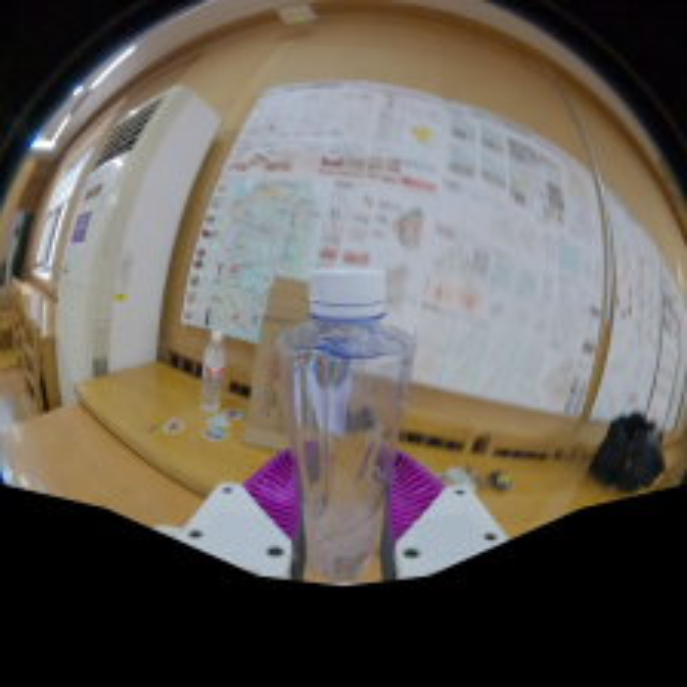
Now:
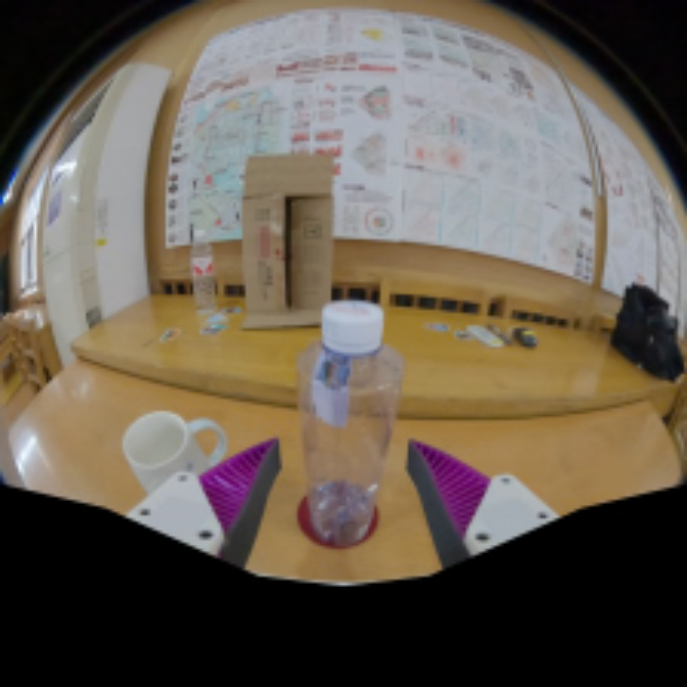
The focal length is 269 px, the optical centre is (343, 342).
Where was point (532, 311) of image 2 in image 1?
[514, 447]
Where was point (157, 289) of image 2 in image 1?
[164, 357]
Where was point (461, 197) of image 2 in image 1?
[468, 342]
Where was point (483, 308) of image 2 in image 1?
[467, 446]
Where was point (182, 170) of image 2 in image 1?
[210, 247]
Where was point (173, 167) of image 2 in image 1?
[202, 240]
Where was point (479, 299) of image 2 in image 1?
[466, 437]
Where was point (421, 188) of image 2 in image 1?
[432, 330]
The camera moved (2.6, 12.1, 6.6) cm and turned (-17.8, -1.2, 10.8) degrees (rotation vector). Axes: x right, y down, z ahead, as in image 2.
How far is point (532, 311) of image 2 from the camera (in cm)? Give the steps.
In image 1: (514, 447)
Lens distortion: too large to triangulate
Depth ≈ 77.6 cm
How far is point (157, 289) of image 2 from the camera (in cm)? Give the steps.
In image 1: (164, 357)
Lens distortion: too large to triangulate
Depth ≈ 89.0 cm
